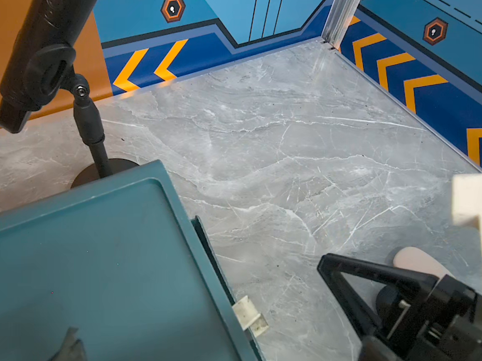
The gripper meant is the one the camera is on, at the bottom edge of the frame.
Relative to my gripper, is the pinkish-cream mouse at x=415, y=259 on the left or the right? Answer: right
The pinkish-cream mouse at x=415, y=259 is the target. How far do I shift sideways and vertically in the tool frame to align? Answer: right: 266 mm, then down: 163 mm
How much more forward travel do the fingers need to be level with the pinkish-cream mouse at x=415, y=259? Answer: roughly 248 mm
